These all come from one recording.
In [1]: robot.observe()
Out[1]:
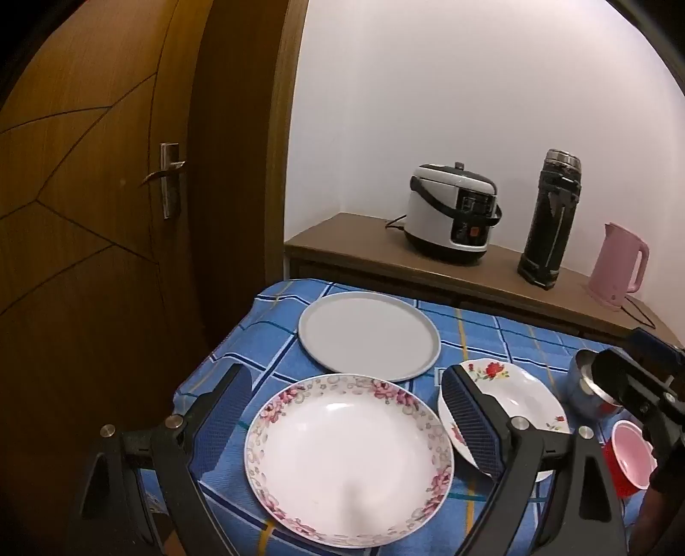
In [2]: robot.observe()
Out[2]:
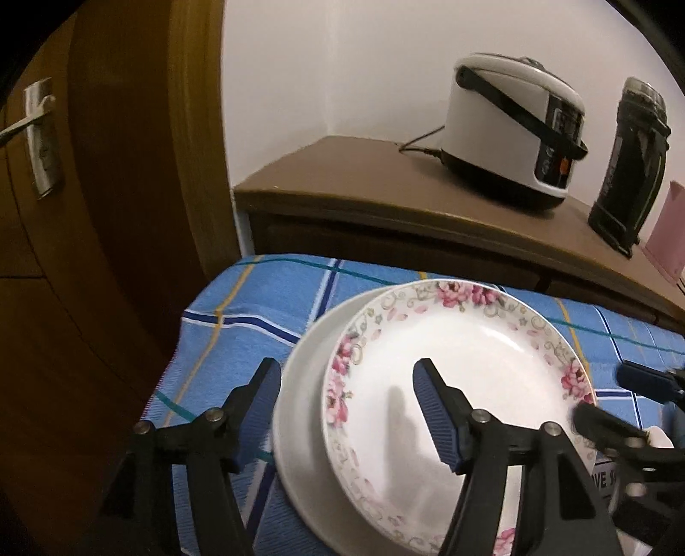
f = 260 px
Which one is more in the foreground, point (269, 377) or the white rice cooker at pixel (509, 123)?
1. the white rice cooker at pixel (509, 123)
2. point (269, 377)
2
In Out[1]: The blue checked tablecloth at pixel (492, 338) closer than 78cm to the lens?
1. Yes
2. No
1
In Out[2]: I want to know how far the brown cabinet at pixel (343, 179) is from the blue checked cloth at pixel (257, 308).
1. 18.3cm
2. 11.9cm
1
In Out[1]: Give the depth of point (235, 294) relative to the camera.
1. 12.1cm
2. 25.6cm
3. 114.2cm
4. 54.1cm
4
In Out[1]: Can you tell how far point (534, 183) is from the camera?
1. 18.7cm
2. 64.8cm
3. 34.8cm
2
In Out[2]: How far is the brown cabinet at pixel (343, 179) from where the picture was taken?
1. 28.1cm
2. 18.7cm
1
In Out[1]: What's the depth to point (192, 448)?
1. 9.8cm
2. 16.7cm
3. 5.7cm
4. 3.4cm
3
